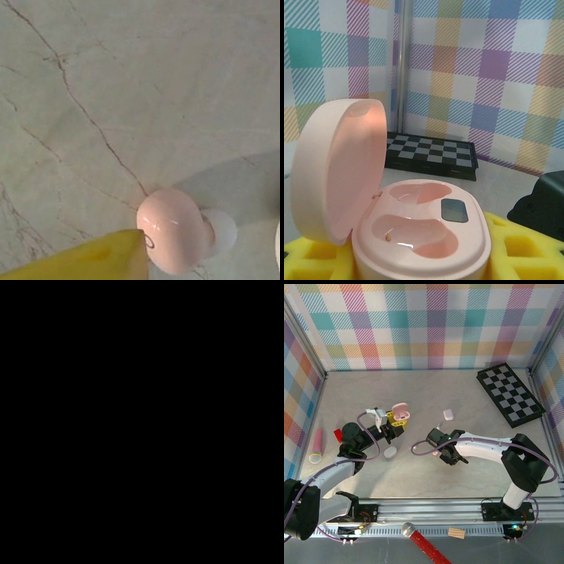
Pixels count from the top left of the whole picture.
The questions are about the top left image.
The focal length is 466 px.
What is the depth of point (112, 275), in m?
0.07
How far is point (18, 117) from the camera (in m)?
0.10
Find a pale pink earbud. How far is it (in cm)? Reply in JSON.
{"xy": [175, 231], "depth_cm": 10.7}
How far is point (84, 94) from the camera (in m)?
0.10
